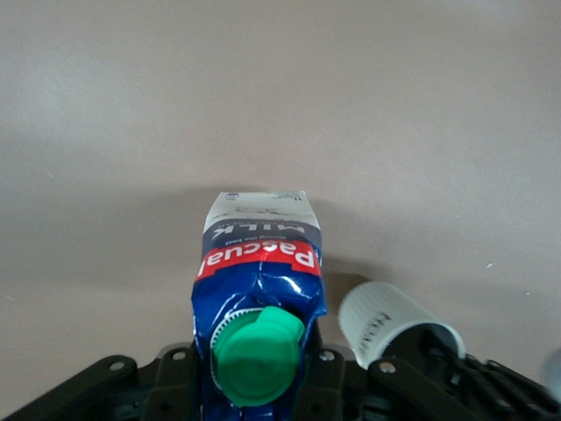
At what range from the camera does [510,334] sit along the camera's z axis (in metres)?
0.427

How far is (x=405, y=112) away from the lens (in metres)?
0.365

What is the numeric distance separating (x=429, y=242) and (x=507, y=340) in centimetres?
17.6

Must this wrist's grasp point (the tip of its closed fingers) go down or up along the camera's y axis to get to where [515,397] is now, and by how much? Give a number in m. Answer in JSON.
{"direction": "down", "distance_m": 0.052}

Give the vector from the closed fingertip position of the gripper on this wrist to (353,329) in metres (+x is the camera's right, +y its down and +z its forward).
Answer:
(0.072, 0.038, 0.131)

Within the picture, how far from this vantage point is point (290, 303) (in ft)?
0.390

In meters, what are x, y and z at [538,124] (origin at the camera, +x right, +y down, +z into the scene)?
(0.295, -0.104, 0.388)

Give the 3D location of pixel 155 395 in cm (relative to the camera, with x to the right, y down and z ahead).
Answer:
(-3.4, 4.8, 9.0)

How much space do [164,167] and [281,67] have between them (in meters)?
0.155

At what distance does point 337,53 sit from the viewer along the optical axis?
0.346 metres

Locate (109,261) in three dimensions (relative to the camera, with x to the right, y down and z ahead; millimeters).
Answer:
(-178, 49, 345)

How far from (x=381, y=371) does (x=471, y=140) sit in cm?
35.3

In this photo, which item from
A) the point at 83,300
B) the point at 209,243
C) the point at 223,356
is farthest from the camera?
the point at 83,300

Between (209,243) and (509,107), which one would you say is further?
(509,107)

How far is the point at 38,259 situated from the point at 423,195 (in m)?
0.411

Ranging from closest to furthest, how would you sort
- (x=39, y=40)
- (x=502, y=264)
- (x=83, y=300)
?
1. (x=39, y=40)
2. (x=83, y=300)
3. (x=502, y=264)

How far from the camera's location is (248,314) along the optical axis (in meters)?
0.116

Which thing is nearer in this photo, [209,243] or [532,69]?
[209,243]

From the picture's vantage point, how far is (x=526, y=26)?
369 mm

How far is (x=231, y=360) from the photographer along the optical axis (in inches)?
4.38

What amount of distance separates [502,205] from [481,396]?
0.258 meters

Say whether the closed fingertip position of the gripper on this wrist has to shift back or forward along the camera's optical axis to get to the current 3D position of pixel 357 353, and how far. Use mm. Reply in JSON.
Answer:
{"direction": "forward", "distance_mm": 110}

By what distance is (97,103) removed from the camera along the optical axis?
1.055 ft

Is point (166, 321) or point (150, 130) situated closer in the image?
point (150, 130)

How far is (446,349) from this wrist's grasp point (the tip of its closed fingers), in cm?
16.5

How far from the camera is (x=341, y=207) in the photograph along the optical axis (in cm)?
37.0

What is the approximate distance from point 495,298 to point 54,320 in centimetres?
50.2
